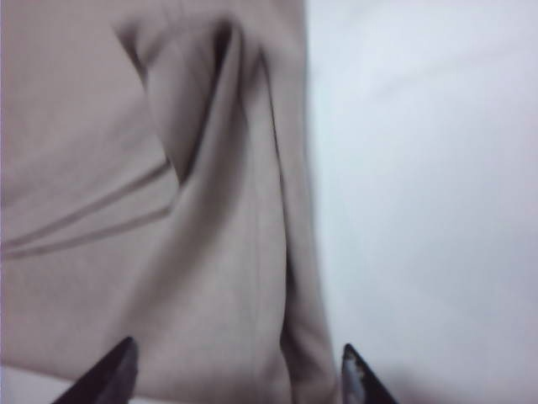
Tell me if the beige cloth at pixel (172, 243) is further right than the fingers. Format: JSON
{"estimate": false}
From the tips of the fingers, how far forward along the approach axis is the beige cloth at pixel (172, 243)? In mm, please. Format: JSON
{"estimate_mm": 77}
